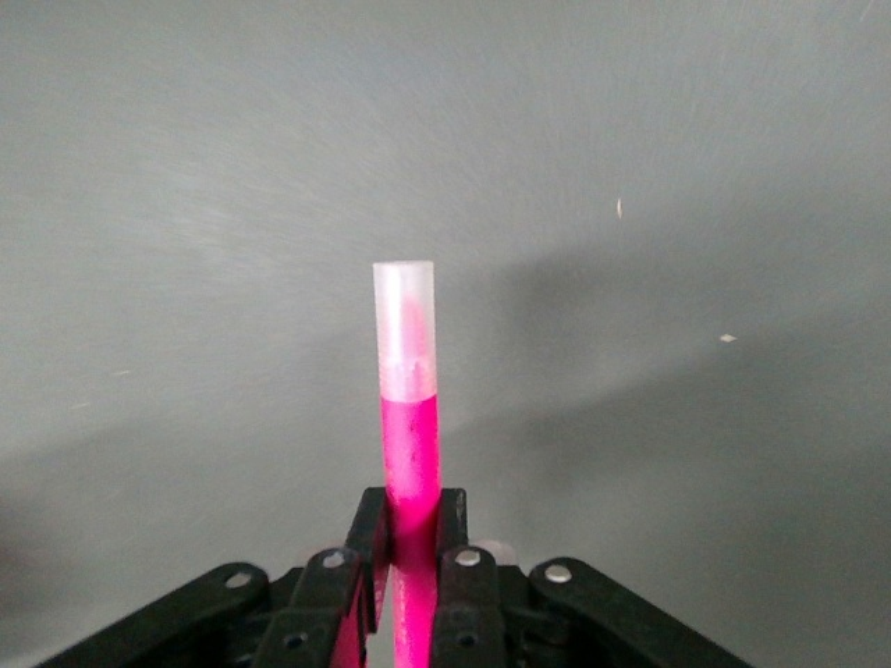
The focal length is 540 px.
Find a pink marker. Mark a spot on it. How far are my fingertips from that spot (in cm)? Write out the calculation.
Where the fingertips would meet: pixel (415, 543), depth ≈ 16.4 cm
Pink marker: pixel (404, 284), depth ≈ 14.0 cm
Ahead = object depth − fingertip depth = 14.0 − 16.4 = -2.4 cm
Right of the fingertips ≈ -0.1 cm
Down from the fingertips ≈ -7.7 cm
Straight-line distance = √(ahead² + right² + down²) = √((-2.4)² + (-0.1)² + (-7.7)²) = 8.1 cm
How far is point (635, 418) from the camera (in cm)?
23.5
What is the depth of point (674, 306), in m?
0.225
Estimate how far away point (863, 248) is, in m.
0.218
